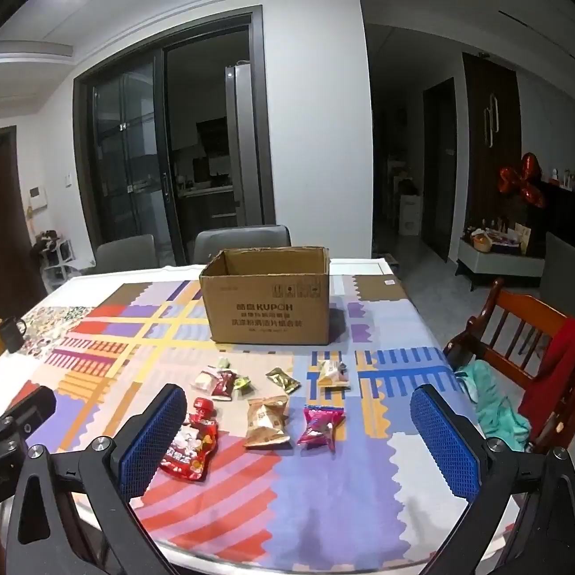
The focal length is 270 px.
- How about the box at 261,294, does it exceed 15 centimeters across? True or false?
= True.
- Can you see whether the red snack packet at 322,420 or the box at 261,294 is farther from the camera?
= box
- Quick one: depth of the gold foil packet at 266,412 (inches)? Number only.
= 13.6
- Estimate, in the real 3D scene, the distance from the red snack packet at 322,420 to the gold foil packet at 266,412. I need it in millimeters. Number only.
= 76
